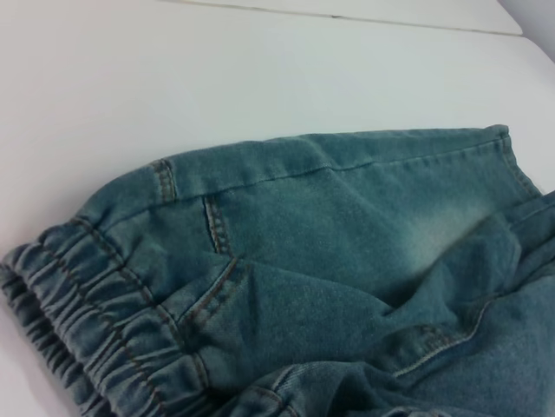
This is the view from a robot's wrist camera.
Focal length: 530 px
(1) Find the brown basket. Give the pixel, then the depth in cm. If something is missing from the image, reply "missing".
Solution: missing
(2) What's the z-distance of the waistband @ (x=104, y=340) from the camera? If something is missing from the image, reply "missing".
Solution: about 21.6 cm
